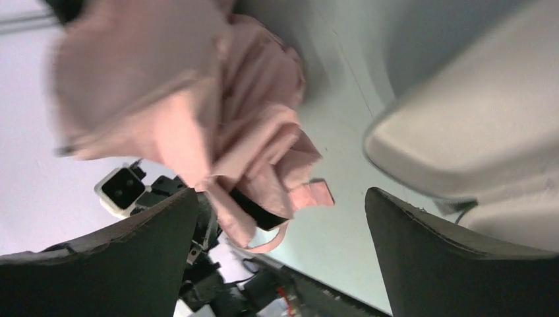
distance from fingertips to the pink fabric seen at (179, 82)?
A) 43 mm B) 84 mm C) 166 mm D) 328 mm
B)
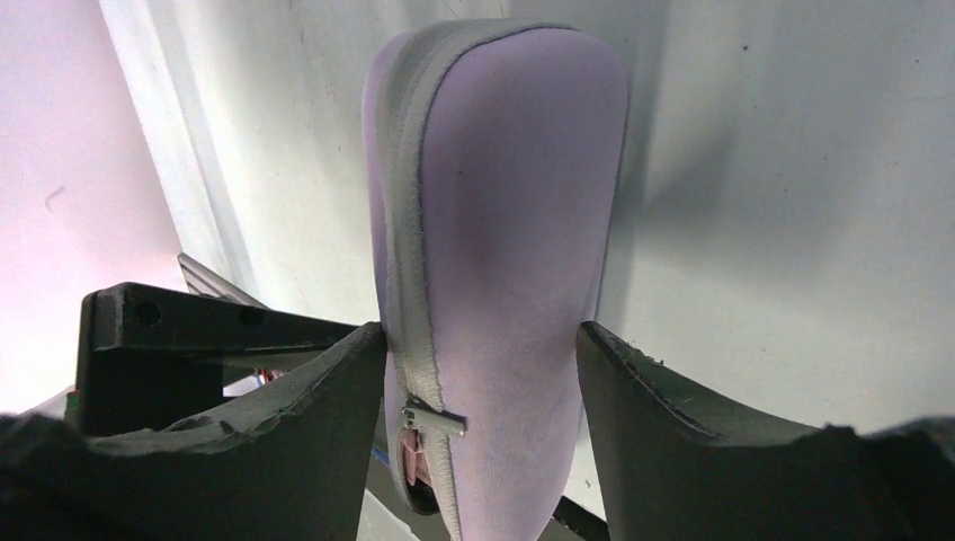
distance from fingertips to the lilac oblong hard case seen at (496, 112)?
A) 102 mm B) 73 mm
B)
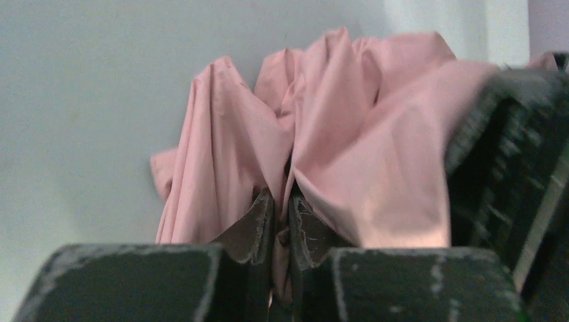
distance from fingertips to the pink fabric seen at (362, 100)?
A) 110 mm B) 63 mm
B)
